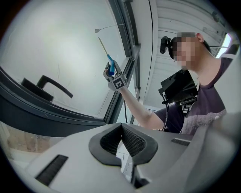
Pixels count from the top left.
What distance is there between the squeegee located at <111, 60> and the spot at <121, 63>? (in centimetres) 31.8 centimetres
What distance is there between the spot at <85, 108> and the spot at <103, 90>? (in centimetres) 18.9 centimetres
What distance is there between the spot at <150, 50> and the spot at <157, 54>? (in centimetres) 37.6 centimetres
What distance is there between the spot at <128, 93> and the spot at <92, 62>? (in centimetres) 26.7 centimetres
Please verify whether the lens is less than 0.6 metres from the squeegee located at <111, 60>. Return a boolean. true
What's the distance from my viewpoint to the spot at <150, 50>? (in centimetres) 97.9 centimetres
